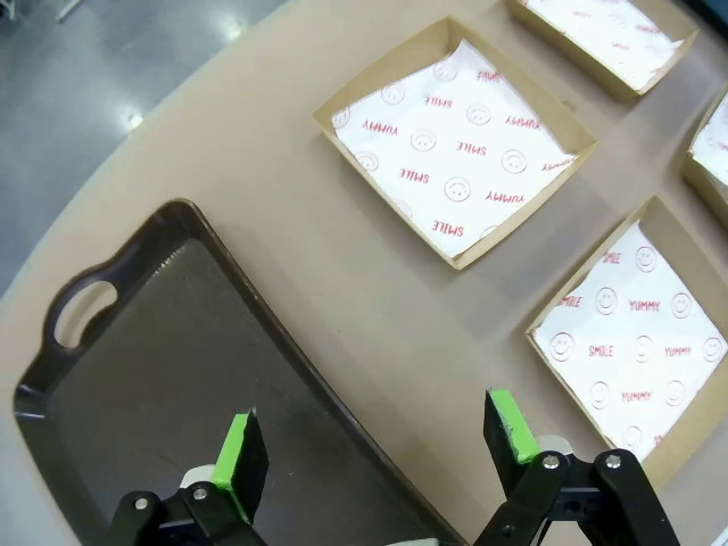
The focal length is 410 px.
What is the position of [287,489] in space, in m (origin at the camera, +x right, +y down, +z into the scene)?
(-0.051, 0.142, 0.248)

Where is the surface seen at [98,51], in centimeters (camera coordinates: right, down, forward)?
(-115.0, -98.6, 132.8)

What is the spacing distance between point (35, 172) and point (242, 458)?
1.820 m

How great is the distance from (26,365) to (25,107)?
193.2cm

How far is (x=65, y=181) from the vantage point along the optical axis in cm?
121.8

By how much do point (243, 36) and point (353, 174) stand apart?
18.3 cm

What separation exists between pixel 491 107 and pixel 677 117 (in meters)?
0.166

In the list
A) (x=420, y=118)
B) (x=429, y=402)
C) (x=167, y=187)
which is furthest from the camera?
(x=167, y=187)

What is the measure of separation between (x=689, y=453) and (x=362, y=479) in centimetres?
22.7

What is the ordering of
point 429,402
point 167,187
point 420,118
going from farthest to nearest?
point 167,187 > point 420,118 > point 429,402

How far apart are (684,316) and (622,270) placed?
0.206 ft

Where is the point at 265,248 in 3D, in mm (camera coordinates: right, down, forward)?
(-68, -21, 280)

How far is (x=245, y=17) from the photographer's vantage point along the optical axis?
119.5 centimetres

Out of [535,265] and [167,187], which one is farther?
[167,187]

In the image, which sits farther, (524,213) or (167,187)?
(167,187)

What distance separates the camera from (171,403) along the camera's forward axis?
10.64 inches

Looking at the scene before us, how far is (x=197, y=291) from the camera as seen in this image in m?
0.280

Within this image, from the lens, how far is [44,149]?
1280mm

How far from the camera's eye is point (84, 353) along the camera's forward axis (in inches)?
11.40

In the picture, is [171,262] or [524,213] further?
[171,262]

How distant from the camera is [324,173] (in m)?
0.283

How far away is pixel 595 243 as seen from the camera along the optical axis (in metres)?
0.247

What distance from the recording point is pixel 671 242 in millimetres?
228
